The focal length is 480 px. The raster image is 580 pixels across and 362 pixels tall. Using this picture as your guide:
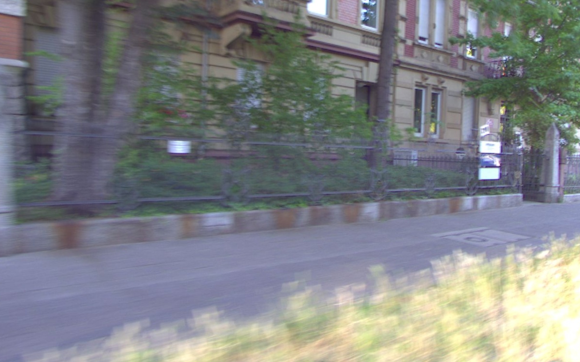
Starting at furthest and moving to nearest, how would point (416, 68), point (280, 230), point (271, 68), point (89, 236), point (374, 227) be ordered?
1. point (416, 68)
2. point (271, 68)
3. point (374, 227)
4. point (280, 230)
5. point (89, 236)

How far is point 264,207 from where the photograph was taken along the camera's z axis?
693cm

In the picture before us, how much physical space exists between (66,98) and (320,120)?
495 centimetres

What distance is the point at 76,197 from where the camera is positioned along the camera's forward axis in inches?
220

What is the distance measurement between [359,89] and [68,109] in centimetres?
1282

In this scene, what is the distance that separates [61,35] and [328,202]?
428cm

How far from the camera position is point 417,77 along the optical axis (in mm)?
17494

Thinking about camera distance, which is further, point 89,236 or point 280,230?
point 280,230

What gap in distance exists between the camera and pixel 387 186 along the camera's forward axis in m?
9.09

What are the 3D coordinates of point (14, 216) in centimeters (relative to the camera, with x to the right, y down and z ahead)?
(-288, 36, 517)

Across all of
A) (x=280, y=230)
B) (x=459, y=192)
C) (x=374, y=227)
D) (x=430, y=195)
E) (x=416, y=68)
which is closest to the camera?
(x=280, y=230)

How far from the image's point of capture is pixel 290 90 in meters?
9.47

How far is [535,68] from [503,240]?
10713mm

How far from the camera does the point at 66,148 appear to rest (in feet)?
18.7

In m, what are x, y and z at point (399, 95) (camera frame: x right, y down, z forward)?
(3.97, -2.99, 17.03)

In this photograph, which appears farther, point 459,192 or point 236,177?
point 459,192

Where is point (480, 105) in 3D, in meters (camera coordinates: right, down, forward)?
(8.30, -3.18, 20.38)

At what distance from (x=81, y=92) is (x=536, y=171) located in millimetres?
12226

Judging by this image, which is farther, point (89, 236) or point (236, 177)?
point (236, 177)

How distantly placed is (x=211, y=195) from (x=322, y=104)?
4.32 meters

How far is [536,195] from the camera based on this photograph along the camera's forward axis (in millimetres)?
13048

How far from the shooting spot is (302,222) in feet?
24.1

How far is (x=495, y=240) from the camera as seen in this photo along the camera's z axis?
268 inches
